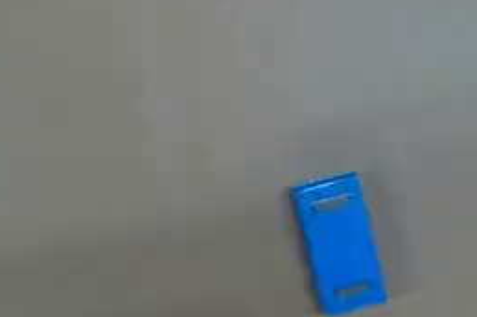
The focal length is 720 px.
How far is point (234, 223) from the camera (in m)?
0.599
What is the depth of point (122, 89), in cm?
58.6
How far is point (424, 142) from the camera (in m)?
0.587
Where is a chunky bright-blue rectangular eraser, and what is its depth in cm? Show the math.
Pixel: (330, 205)
Edge pixels: (323, 180), (356, 309)
Size in pixels = sqrt((356 - 323)**2 + (309 - 180)**2) = 133 px
True size ~ 10.7 cm
Depth = focal length * true size / size in pixels = 720 * 10.7 / 133 = 57.9 cm
